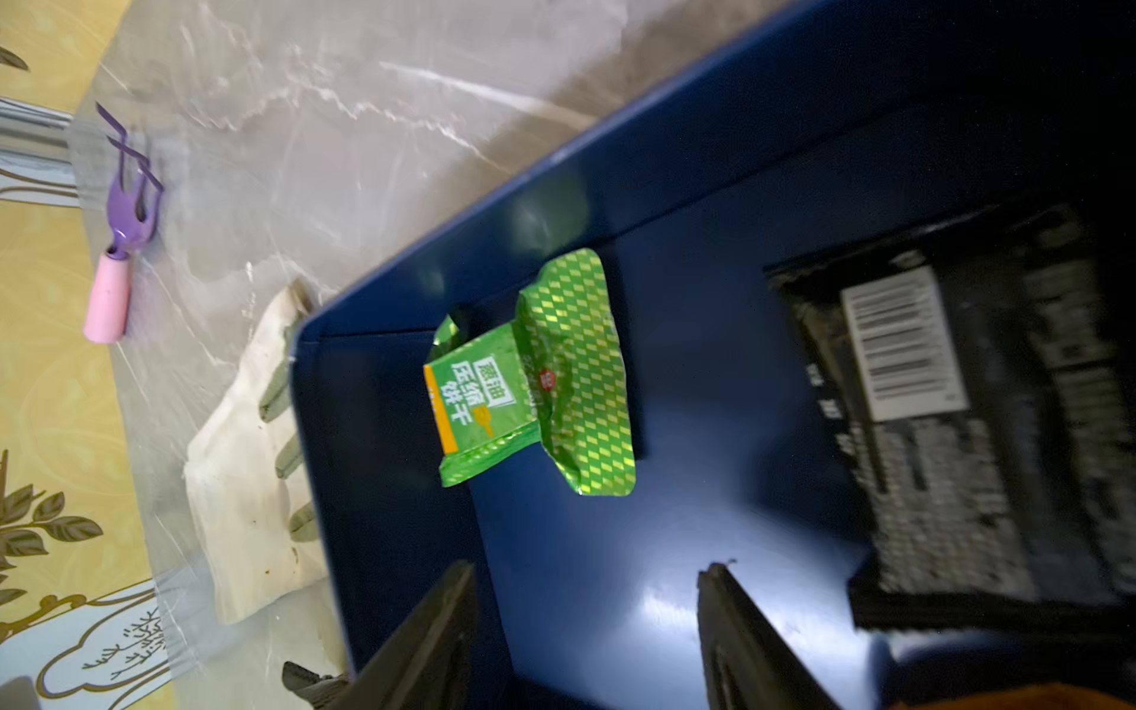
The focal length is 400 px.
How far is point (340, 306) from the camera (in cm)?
11.1
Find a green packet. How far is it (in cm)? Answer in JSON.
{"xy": [526, 386], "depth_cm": 12.2}
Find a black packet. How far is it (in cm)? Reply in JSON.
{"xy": [964, 326], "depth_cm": 7.6}
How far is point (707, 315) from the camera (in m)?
0.11
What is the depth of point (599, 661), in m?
0.14
